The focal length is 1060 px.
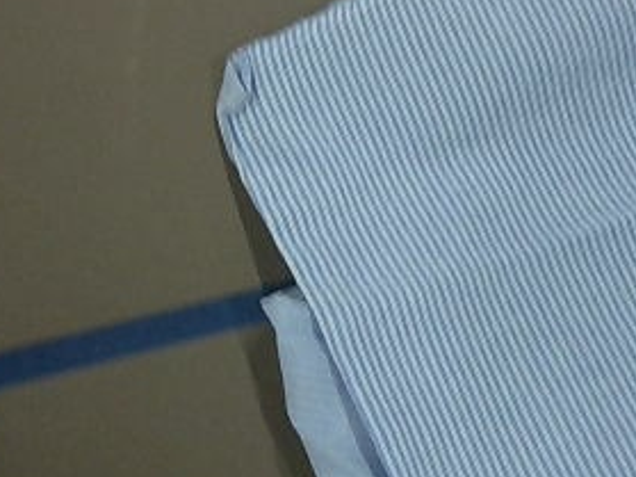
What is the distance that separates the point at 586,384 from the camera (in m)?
0.27

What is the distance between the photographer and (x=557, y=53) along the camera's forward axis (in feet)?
0.95

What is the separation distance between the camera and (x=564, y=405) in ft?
0.87

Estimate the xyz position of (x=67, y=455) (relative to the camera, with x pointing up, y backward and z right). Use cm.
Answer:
(-5.4, -26.8, -6.2)

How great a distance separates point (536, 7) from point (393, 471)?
0.435 ft

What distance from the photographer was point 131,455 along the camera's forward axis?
0.27m

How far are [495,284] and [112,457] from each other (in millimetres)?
107

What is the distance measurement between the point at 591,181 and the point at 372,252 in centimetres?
6.5

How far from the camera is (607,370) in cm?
27.0

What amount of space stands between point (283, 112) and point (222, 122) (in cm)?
1.7

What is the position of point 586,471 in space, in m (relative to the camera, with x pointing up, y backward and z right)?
(-0.057, -0.260, 0.066)

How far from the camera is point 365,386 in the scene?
0.27 m

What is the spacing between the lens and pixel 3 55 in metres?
0.31

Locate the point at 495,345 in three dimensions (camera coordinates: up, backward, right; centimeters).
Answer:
(-2.8, -27.1, 4.6)

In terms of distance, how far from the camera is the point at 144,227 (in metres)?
0.29

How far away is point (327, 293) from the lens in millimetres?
275

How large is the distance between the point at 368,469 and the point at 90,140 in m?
0.12
